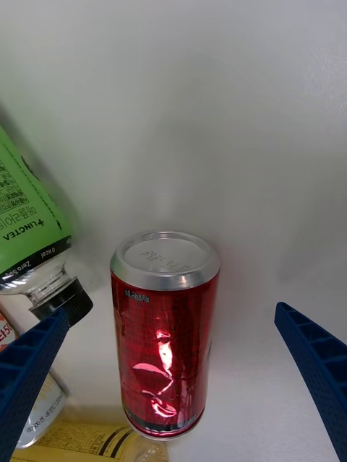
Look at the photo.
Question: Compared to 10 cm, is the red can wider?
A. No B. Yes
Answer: A

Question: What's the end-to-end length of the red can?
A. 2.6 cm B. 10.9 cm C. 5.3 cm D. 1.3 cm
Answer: B

